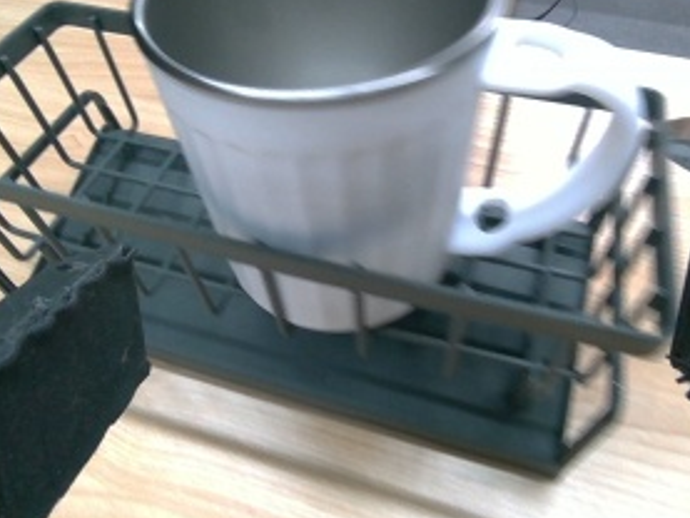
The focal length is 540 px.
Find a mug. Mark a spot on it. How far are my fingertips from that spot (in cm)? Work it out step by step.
Where the fingertips would meet: at (403, 257), depth ≈ 11.2 cm
Mug: at (330, 41), depth ≈ 17.1 cm
Ahead = object depth − fingertip depth = 17.1 − 11.2 = 5.9 cm
Right of the fingertips ≈ -1.8 cm
Down from the fingertips ≈ -6.5 cm
Distance = √(ahead² + right² + down²) = √(5.9² + (-1.8)² + (-6.5)²) = 9.0 cm
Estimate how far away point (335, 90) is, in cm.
10.0
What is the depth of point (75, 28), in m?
0.403
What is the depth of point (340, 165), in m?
0.114
